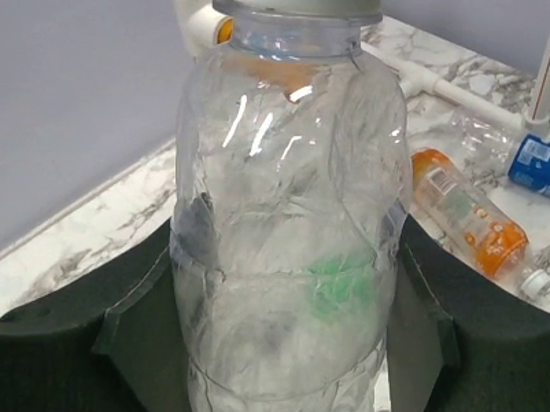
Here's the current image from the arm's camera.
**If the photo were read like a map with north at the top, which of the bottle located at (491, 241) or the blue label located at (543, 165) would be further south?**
the bottle

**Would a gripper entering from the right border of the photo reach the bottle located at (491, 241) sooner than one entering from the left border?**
yes

